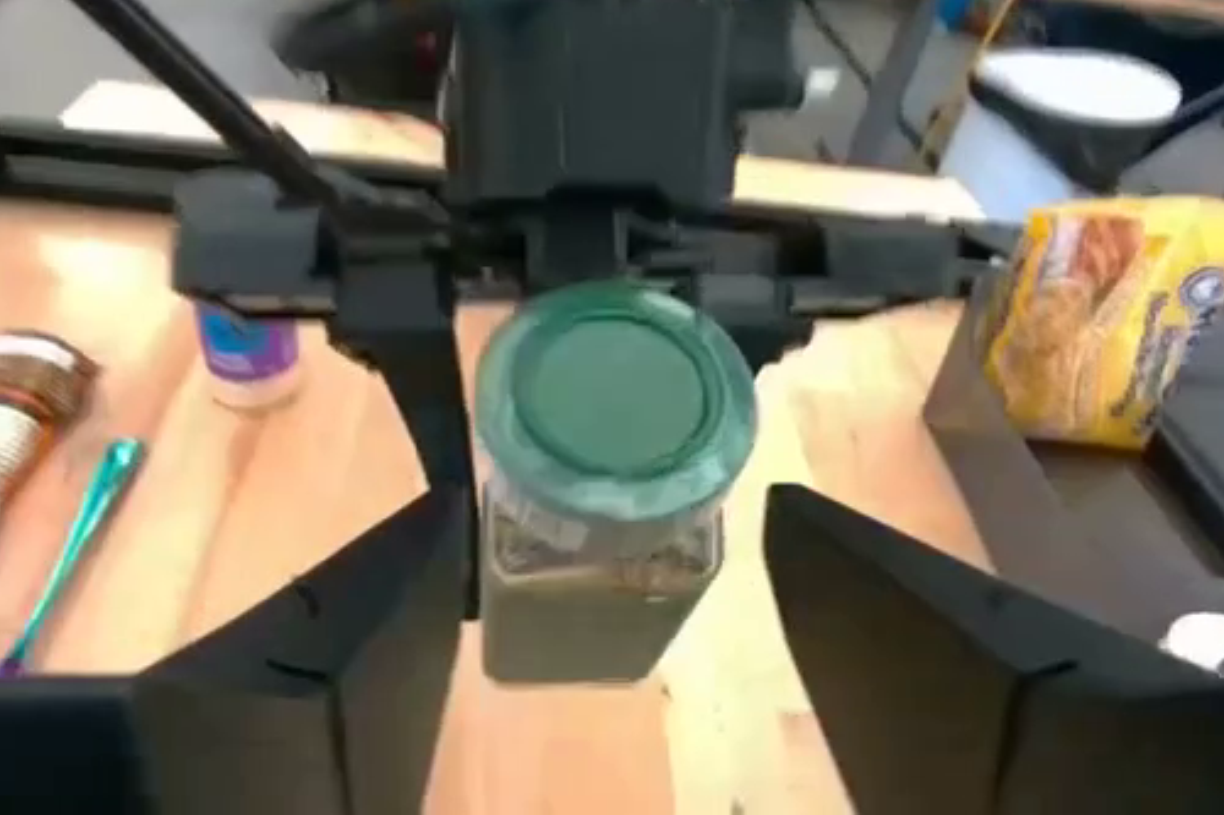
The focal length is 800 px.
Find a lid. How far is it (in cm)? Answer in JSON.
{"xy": [613, 390], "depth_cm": 12.1}
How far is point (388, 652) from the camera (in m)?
0.07
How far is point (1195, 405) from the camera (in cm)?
42.7
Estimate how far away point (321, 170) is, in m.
0.51
